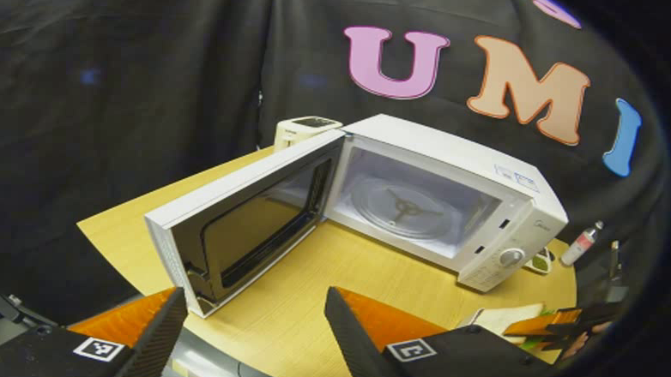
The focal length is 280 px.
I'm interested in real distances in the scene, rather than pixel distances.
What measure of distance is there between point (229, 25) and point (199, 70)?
0.650 ft

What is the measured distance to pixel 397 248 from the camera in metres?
0.54

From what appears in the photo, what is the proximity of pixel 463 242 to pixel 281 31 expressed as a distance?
2.794 ft

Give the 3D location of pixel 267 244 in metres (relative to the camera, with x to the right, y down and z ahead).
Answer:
(-0.101, 0.097, 0.397)

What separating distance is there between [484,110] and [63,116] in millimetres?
1041

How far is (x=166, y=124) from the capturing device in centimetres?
64.8

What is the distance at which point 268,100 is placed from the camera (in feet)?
2.96

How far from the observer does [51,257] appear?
43.8cm

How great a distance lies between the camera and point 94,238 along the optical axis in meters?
0.35

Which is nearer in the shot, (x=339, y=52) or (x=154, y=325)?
(x=154, y=325)

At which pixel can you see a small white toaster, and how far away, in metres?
[303, 131], 0.682 metres

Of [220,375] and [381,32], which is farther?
[220,375]

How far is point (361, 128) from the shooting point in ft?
1.46

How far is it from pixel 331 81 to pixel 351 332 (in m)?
0.82

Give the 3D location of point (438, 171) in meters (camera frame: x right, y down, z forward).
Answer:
(0.148, -0.027, 0.372)

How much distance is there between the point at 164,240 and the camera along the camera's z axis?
0.604 ft

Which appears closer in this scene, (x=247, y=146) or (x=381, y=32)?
(x=381, y=32)

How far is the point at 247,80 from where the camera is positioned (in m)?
0.83
